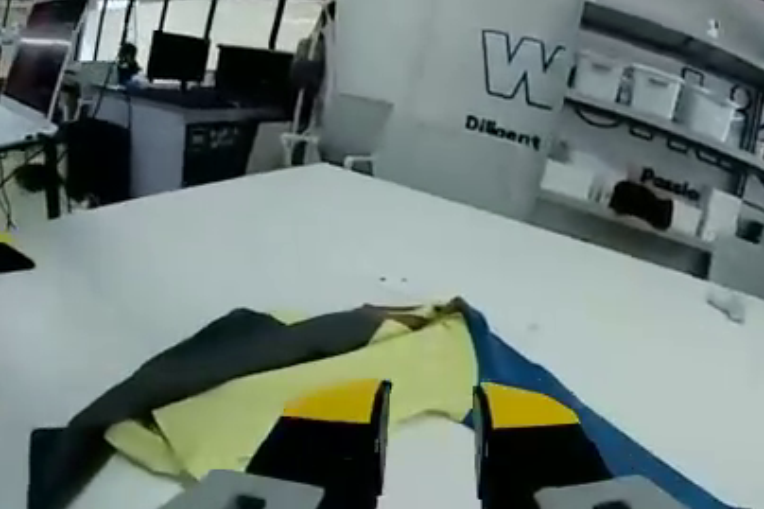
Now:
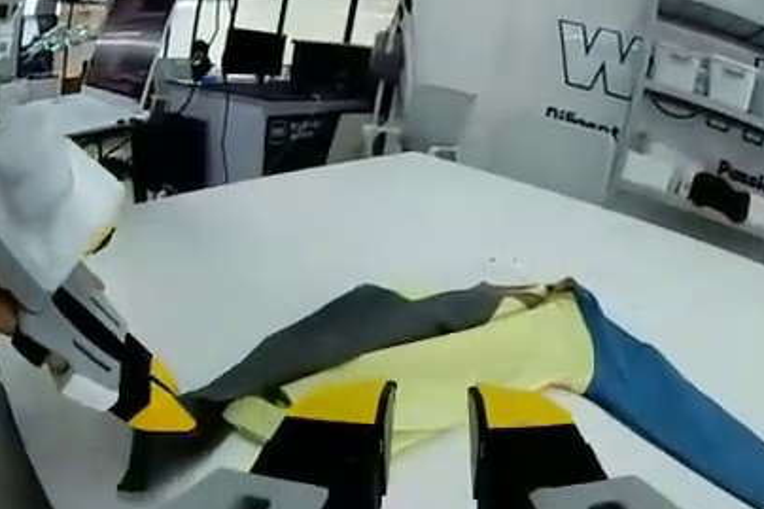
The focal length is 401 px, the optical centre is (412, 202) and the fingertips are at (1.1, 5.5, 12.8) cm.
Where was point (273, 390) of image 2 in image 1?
[146, 415]
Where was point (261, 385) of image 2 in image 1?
[133, 409]
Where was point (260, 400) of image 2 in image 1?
[135, 423]
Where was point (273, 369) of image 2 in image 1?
[143, 395]
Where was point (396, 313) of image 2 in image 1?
[270, 337]
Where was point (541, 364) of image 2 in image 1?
[419, 389]
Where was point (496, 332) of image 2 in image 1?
[374, 355]
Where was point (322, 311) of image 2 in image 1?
[198, 335]
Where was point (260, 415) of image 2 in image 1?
[134, 438]
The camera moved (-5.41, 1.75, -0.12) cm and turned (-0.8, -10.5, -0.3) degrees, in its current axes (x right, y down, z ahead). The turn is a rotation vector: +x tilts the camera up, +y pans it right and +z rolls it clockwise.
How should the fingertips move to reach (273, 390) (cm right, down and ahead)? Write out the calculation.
In image 1: (146, 415)
Lens distortion: too large to triangulate
Depth ~ 24.9 cm
Right of the camera ~ -9.8 cm
Down from the camera ~ 13.3 cm
From the fingertips = (right, down, depth) - fingertips = (-9.8, 13.3, 24.9) - (1.1, 5.5, 12.8) = (-10.9, 7.8, 12.1) cm
Between the fingers? no
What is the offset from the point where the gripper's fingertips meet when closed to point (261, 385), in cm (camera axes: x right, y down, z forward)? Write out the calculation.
In image 1: (133, 409)
Lens distortion: too large to triangulate
Depth ~ 24.5 cm
Right of the camera ~ -10.5 cm
Down from the camera ~ 12.7 cm
From the fingertips = (right, down, depth) - fingertips = (-10.5, 12.7, 24.5) - (1.1, 5.5, 12.8) = (-11.6, 7.2, 11.7) cm
Between the fingers? no
